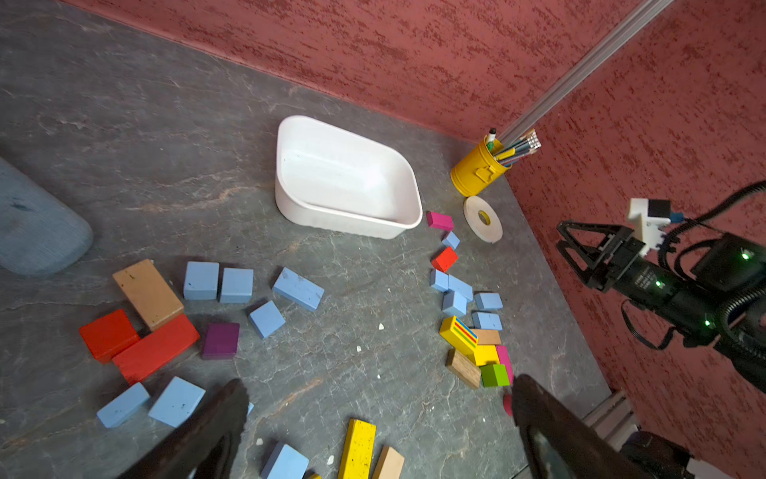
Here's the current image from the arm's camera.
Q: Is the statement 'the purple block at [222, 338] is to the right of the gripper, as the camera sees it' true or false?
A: false
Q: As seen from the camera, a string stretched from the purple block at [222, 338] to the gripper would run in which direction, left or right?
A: right
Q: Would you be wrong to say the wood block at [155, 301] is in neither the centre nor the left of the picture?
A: yes
